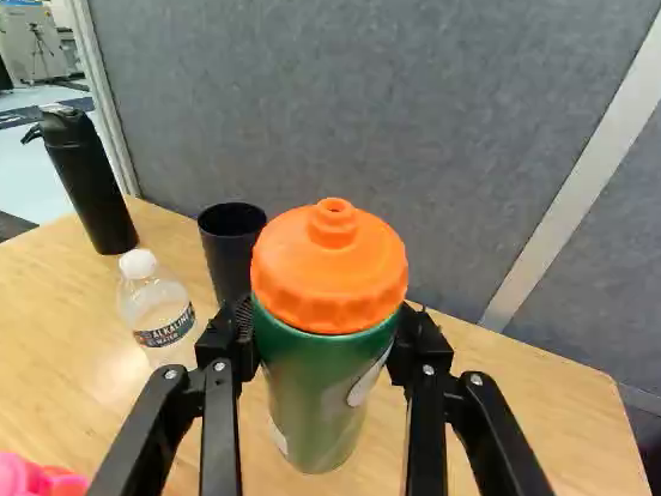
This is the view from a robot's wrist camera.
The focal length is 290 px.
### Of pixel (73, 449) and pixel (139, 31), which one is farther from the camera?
From the camera's viewpoint, the farther of pixel (139, 31) and pixel (73, 449) is pixel (139, 31).

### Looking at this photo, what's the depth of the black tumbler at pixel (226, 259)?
Measured from the camera, the black tumbler at pixel (226, 259) is 359 millimeters away.

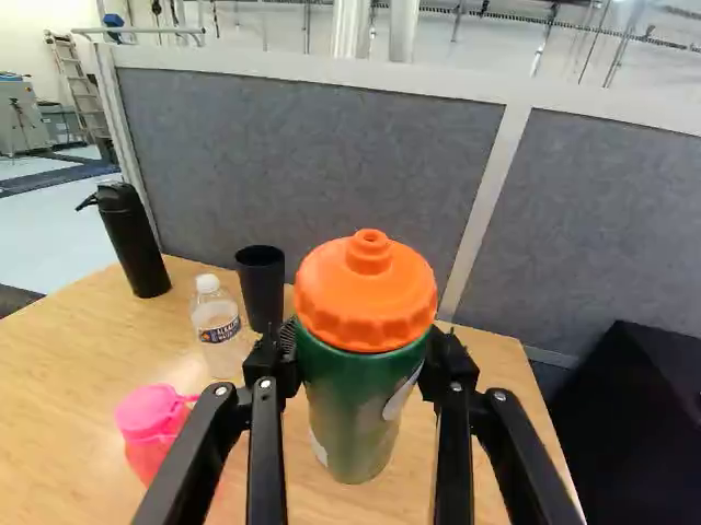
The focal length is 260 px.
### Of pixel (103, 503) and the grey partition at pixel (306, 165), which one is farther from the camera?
From the camera's viewpoint, the farther of the grey partition at pixel (306, 165) and pixel (103, 503) is the grey partition at pixel (306, 165).

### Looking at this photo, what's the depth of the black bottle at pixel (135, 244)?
Measured from the camera, the black bottle at pixel (135, 244) is 532 millimeters away.

